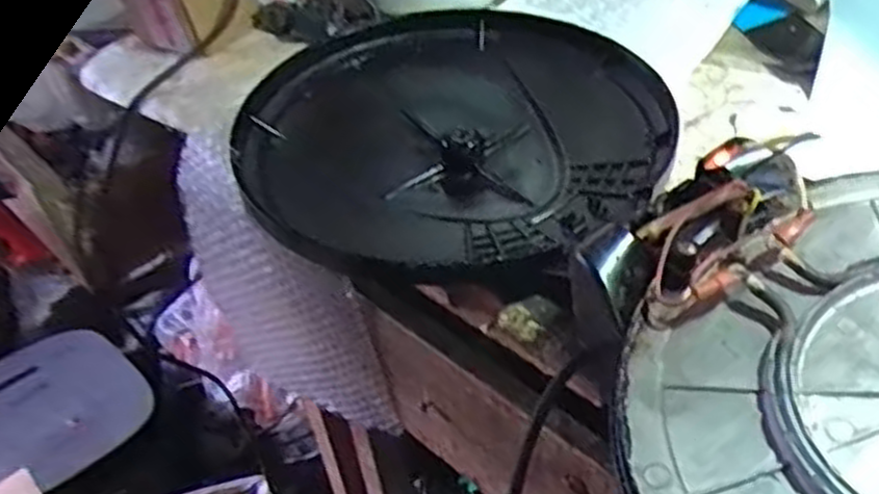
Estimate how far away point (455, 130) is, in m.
0.54
